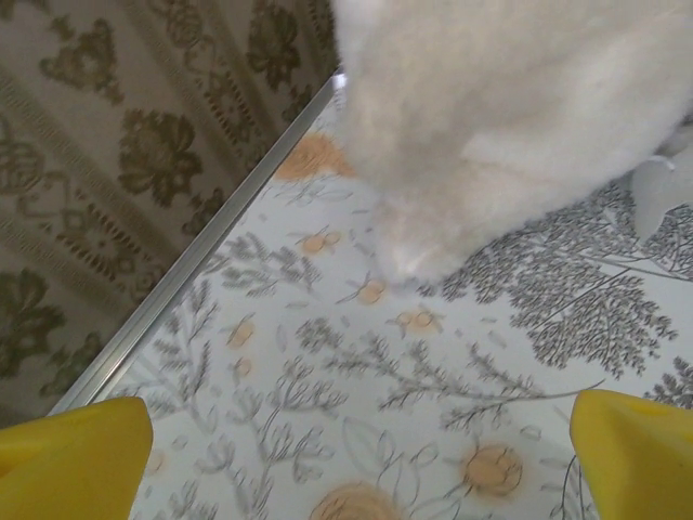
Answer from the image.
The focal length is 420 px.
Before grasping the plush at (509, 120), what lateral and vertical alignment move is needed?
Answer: The horizontal and vertical correction to target the plush at (509, 120) is 5.4 centimetres right and 5.2 centimetres up.
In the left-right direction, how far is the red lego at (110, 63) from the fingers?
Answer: The camera can't see the red lego from here.
